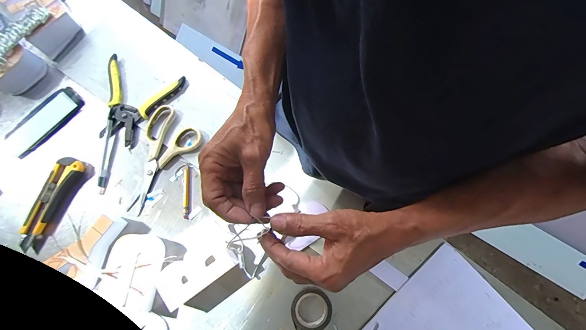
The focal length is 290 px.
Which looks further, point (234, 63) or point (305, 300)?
point (234, 63)

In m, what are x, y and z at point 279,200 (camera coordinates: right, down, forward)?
(-0.015, 0.040, 0.322)

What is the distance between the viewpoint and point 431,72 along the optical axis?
21.5 cm

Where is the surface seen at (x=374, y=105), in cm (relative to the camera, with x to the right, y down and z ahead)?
(7.1, -5.2, 25.6)

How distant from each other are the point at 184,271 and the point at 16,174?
0.342 m

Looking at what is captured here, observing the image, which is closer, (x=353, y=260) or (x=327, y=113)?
(x=353, y=260)

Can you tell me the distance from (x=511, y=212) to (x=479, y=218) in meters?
0.030

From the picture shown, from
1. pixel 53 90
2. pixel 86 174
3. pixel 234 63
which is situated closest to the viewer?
pixel 86 174

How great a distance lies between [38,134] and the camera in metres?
0.512

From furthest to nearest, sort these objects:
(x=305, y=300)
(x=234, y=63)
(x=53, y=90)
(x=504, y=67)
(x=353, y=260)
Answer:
(x=234, y=63) > (x=53, y=90) > (x=305, y=300) > (x=353, y=260) > (x=504, y=67)

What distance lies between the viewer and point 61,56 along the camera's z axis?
0.550 m

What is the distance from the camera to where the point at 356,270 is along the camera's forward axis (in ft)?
0.926

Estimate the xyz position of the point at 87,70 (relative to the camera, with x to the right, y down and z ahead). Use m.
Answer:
(-0.382, -0.176, 0.541)

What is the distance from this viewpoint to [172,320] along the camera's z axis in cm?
44.2

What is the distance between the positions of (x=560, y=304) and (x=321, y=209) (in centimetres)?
130.3

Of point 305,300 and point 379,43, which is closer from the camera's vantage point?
point 379,43

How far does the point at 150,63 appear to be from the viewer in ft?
1.806

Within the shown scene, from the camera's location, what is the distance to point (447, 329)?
0.436 metres

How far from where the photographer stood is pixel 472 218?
0.918 feet

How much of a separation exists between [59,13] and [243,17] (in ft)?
2.888

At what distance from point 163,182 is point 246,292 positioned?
0.753 ft

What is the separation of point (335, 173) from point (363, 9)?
0.677ft

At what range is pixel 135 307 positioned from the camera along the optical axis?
43.5 centimetres
